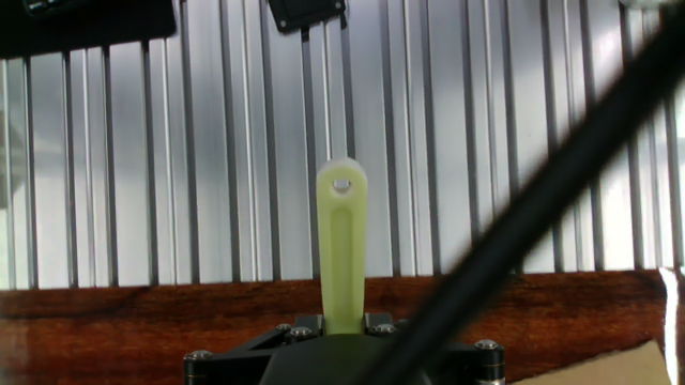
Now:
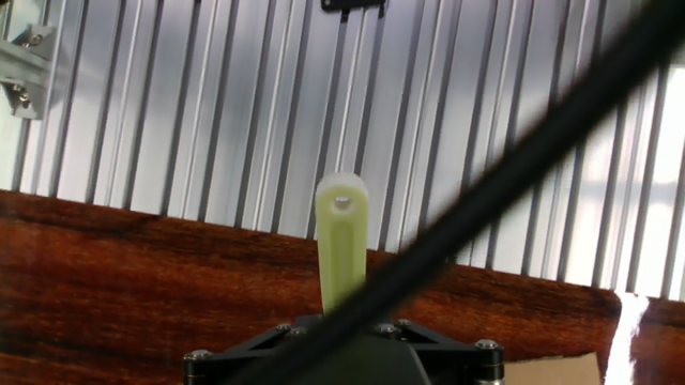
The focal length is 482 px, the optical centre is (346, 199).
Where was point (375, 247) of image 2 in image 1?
[389, 275]
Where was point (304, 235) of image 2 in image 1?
[310, 275]
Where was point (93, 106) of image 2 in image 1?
[58, 181]
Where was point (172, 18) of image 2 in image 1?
[123, 70]
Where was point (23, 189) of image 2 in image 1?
[1, 287]
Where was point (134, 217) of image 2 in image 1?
[124, 293]
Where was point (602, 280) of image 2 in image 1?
[645, 260]
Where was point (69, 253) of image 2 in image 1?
[63, 345]
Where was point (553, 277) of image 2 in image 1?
[591, 267]
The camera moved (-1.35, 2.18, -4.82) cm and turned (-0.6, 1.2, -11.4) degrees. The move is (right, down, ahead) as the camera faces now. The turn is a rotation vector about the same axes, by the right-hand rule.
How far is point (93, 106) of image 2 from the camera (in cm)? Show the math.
In image 1: (58, 181)
Lens distortion: small
With the camera's turn undone = (58, 181) rotated by (0.6, -1.2, 11.4) degrees = (54, 117)
Parallax in x = 54 - 93 = -39 px
Pixels from centre = 54 - 346 = -292 px
Depth = (focal length · move right - pixels from centre · move ahead) / parallax = (482 · (-1.35) - (-292) · (-4.82)) / (-39) = (-650.7 - 1407.44) / (-39) = -2058.14 / (-39) = 52.8 cm
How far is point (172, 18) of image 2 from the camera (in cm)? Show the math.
In image 1: (123, 70)
Lens distortion: small
With the camera's turn undone = (123, 70) rotated by (0.6, -1.2, 11.4) degrees = (141, 20)
Parallax in x = 141 - 172 = -31 px
Pixels from centre = 141 - 346 = -205 px
Depth = (focal length · move right - pixels from centre · move ahead) / parallax = (482 · (-1.35) - (-205) · (-4.82)) / (-31) = (-650.7 - 988.1) / (-31) = -1638.8 / (-31) = 52.9 cm
